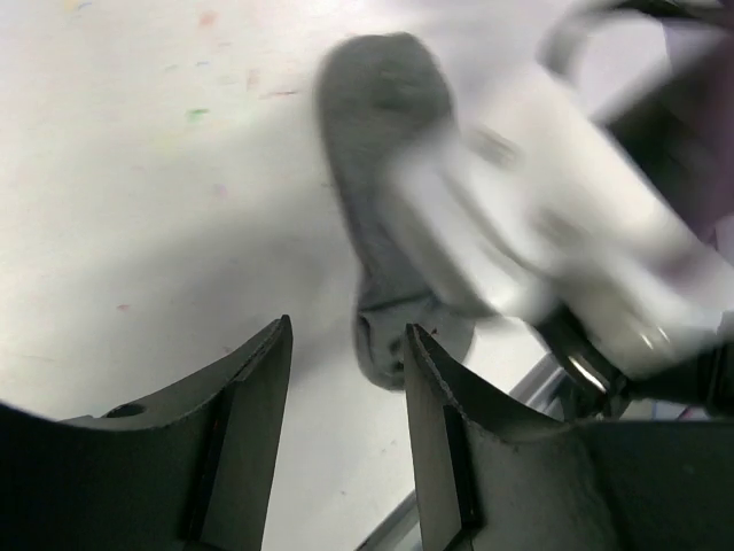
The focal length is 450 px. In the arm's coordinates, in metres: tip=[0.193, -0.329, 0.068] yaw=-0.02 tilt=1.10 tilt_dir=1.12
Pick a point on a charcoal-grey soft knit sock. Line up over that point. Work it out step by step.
Charcoal-grey soft knit sock: at (383, 92)
Where the gripper would land: (266, 324)
Gap right in the picture: about 0.061 m
Gap up in the picture: about 0.120 m
Picture right, in the arm's axes = (cos(yaw), sin(yaw)) = (cos(-0.02), sin(-0.02)) = (1.000, -0.020)
Picture up, in the arm's axes = (-sin(yaw), cos(yaw)) = (0.020, 1.000)
Move = gap right * picture right + gap up * picture up = 0.061 * (1.000, -0.020) + 0.120 * (0.020, 1.000) = (0.063, 0.119) m
New position = tip + move = (0.193, -0.329) + (0.063, 0.119) = (0.256, -0.210) m
Distance to move = sqrt(0.063^2 + 0.119^2) = 0.135 m
Lined up already (within 0.02 m)? 0.135 >= 0.02, so no
